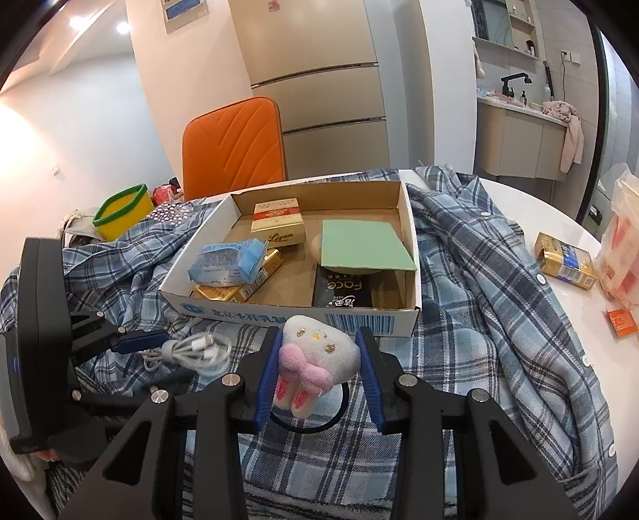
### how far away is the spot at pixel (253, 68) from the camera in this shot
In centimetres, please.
71.0cm.

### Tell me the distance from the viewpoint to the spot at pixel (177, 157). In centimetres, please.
144.1cm.

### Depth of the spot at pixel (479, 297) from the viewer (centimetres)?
17.7cm.

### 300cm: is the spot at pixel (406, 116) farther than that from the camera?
No.

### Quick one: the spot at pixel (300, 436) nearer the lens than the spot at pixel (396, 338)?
Yes.

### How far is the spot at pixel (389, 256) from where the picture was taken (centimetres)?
18.2cm.

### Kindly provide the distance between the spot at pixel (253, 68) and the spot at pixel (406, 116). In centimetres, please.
99.5cm.

